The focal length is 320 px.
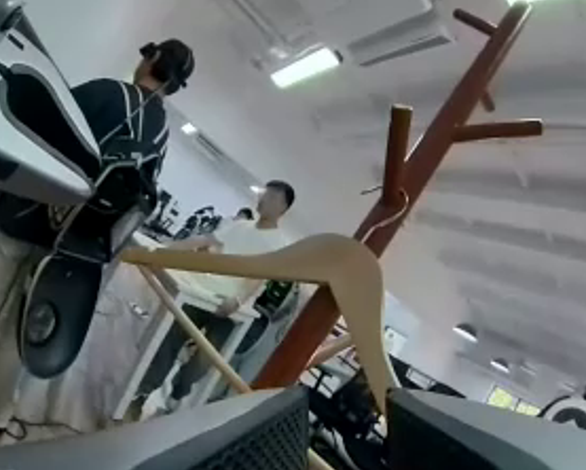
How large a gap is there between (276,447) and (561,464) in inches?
2.97

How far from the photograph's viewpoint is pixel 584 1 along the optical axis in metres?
1.101

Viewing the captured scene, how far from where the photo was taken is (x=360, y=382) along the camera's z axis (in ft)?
8.606

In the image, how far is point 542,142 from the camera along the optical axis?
227.9 centimetres

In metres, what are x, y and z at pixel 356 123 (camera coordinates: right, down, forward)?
(0.817, -1.494, 4.063)

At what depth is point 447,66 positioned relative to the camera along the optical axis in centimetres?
233.8

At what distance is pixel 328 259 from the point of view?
0.758 feet

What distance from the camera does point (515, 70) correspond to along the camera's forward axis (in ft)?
6.251

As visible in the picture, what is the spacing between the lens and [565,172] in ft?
7.643

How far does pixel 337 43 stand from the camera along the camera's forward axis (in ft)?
6.915

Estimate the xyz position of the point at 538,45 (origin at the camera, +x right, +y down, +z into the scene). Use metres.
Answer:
(1.641, -1.338, 1.588)

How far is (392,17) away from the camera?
1587mm

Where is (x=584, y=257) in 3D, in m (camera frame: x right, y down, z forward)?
(3.500, 0.299, 2.873)
